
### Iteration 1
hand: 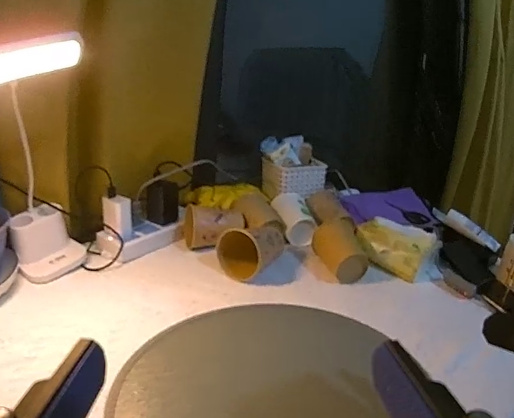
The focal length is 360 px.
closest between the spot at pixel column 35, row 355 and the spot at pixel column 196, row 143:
spot at pixel column 35, row 355
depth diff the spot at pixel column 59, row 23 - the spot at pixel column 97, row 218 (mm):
-156
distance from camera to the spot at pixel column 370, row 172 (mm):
1242
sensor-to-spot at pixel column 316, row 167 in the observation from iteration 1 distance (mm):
661
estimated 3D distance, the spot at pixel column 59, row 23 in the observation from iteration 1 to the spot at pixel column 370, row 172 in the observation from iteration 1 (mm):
1098

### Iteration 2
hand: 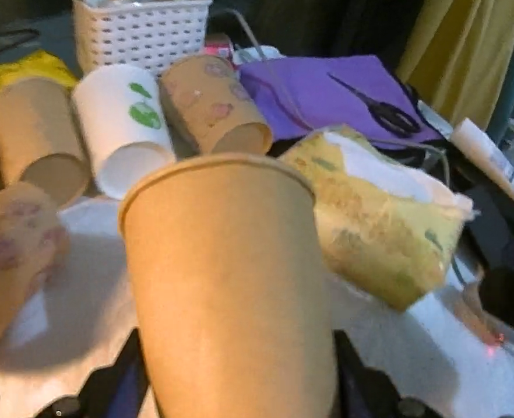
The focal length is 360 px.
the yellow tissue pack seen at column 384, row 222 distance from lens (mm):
194
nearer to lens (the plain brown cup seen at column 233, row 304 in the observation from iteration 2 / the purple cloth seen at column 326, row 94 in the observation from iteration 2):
plain brown cup
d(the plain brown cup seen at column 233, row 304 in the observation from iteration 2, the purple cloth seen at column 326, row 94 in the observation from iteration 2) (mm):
301
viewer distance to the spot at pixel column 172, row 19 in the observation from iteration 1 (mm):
489
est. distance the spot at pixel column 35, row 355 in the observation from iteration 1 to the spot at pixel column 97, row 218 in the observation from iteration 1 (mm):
279
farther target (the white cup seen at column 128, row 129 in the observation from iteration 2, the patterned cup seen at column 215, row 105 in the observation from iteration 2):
patterned cup
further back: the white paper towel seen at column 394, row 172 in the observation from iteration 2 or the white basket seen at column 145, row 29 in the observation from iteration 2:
white basket
